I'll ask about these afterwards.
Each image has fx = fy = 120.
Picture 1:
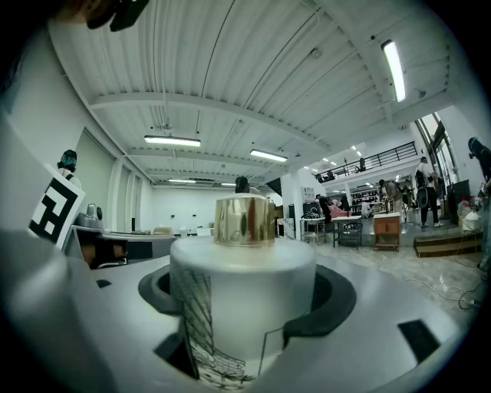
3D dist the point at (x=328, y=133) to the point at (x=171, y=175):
509 centimeters
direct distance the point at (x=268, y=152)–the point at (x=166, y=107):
225 centimeters
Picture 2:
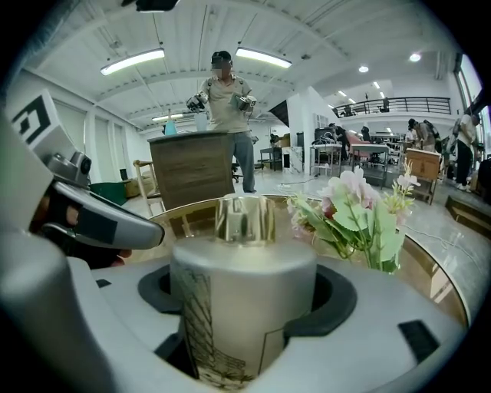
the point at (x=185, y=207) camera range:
33 centimeters
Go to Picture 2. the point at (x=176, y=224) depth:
31 centimeters
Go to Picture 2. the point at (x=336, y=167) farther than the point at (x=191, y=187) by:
155 centimeters
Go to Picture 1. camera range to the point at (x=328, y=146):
270 centimeters
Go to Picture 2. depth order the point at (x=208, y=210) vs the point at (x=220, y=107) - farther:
the point at (x=220, y=107)
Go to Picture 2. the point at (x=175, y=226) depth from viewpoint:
31 centimeters
